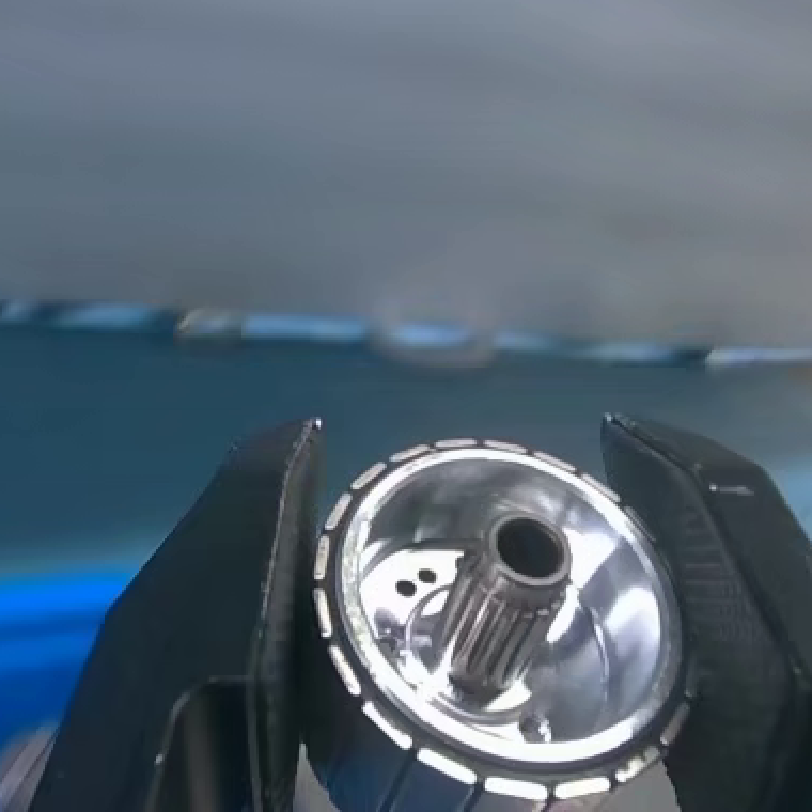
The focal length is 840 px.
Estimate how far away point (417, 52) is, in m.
0.52
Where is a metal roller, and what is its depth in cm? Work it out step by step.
Pixel: (498, 669)
Opposite edges: (315, 643), (682, 643)
Size in the image = 682 - 315 = 367 px
Real size ~ 3.3 cm
Distance = focal length * real size / size in the image = 840 * 3.3 / 367 = 7.6 cm
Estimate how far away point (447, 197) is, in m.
0.57
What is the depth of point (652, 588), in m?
0.08
